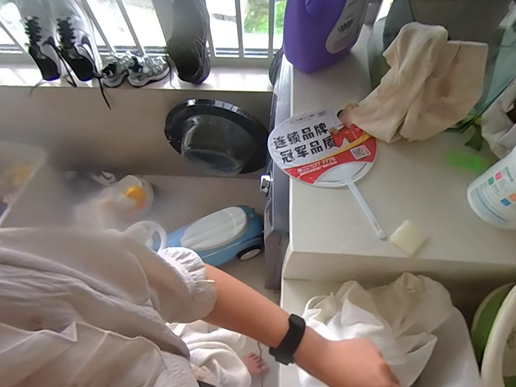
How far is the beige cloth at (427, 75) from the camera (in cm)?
49.1
